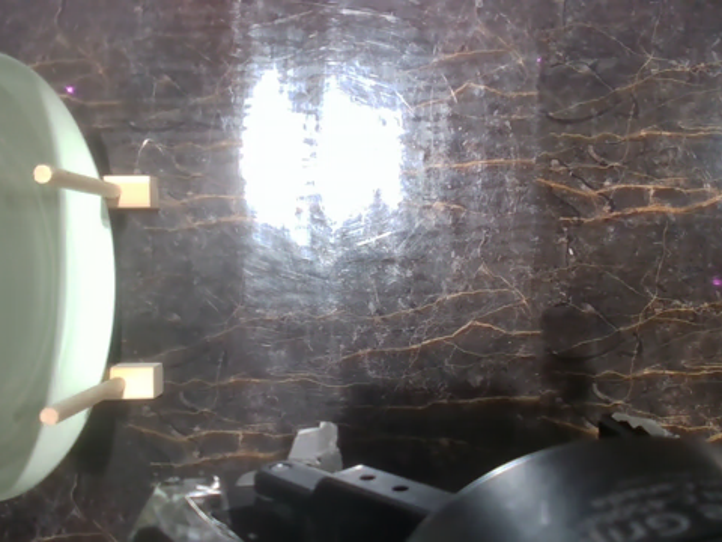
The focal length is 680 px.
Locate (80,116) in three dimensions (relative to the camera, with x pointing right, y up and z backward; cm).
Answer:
(-17.2, 9.4, -41.5)

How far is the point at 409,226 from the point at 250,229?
3.87 inches

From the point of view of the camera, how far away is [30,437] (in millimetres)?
341

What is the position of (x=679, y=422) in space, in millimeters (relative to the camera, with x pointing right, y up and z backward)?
(195, -93, -424)

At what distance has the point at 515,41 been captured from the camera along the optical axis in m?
0.419

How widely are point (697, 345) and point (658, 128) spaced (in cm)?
13.4

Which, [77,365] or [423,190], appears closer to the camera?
[77,365]

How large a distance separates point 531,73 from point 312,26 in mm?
137

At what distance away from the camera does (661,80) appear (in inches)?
16.55

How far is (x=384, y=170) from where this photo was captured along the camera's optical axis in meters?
0.419

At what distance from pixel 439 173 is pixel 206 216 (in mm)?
146

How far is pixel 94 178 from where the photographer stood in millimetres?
359

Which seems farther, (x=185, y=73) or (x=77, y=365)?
(x=185, y=73)

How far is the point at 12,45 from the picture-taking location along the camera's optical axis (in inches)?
16.30

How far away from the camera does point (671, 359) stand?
423mm

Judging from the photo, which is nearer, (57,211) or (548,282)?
(57,211)

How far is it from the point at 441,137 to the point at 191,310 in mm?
187

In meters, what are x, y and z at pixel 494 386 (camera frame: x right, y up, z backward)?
(0.082, -0.071, -0.422)

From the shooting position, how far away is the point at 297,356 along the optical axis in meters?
0.420

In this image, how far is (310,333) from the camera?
42.0cm
